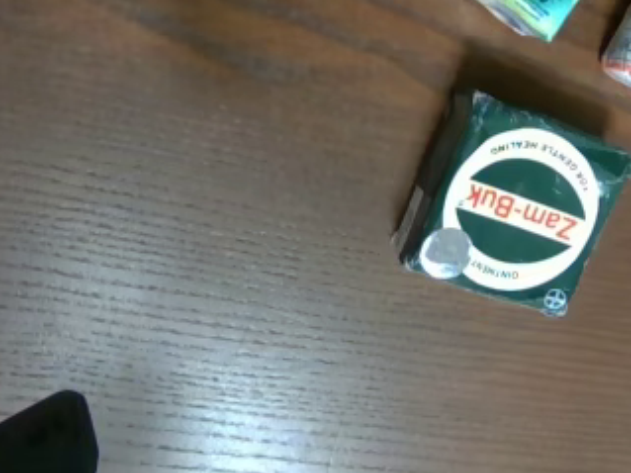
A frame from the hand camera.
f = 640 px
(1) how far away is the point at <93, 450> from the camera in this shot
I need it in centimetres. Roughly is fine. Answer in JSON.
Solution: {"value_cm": 11}
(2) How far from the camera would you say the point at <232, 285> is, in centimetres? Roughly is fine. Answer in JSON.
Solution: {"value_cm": 23}
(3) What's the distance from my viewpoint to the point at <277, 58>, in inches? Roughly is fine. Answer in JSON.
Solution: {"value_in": 8}
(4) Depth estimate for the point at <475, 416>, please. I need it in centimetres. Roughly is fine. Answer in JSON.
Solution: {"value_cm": 25}
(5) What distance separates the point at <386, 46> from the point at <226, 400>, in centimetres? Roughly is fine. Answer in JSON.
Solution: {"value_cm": 14}
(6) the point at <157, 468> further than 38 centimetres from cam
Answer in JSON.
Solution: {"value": false}
